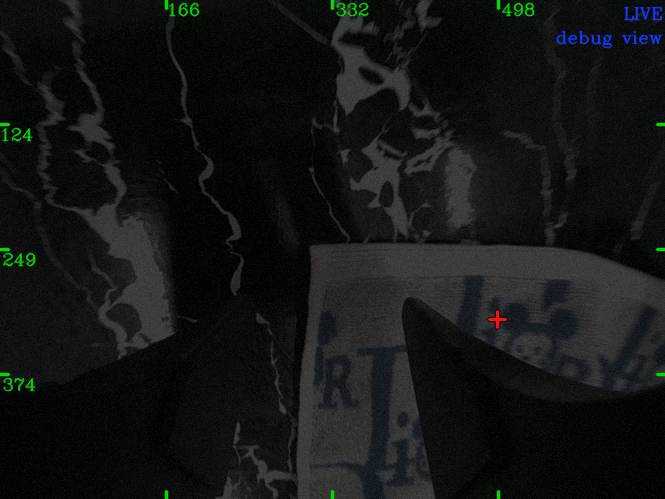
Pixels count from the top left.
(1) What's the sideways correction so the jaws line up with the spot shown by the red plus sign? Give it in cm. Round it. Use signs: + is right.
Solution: 8
